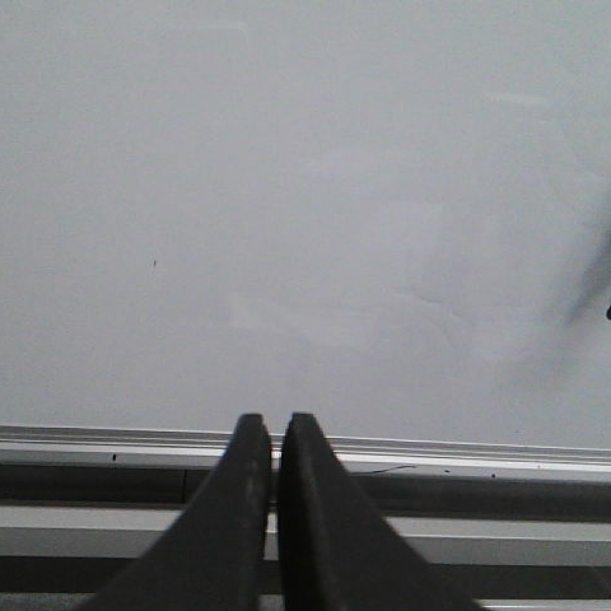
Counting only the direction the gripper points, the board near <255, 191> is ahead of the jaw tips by 16.6 cm.
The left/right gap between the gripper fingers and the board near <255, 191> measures 0.8 cm left.
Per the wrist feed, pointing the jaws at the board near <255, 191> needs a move up.
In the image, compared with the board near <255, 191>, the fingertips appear lower.
